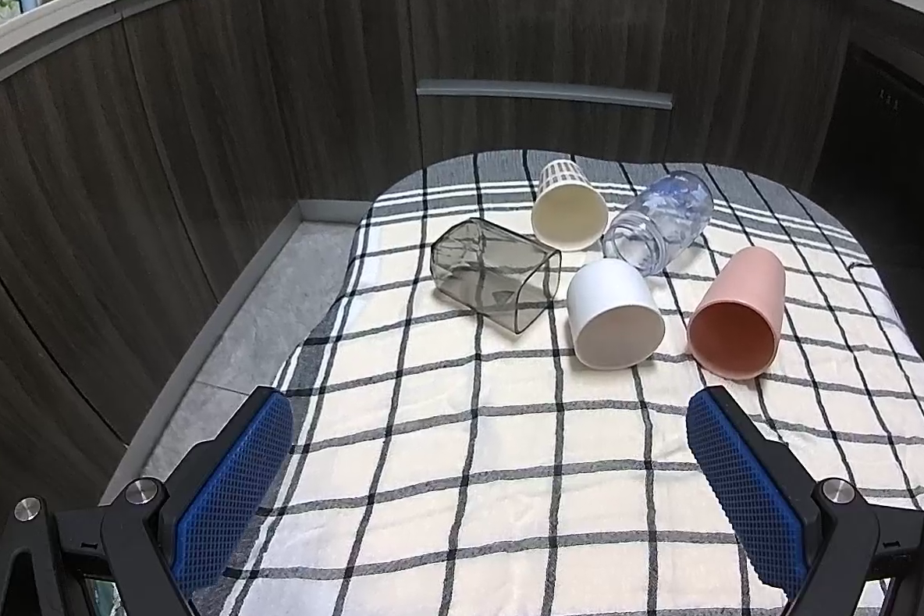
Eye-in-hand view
I'm curious how wide the white cup at 613,315 is. I need it in meters. Answer in a sentence.

The width across the white cup at 613,315 works out to 0.062 m.

How far away from the viewer does the pink cup at 735,325 sit? I need it in meters. Answer in a sentence.

From the viewpoint of this photo, the pink cup at 735,325 is 0.346 m away.

how far between the pink cup at 735,325 and the white cup at 613,315
I need it in meters. Answer in a sentence.

The vector from the pink cup at 735,325 to the white cup at 613,315 has a length of 0.117 m.

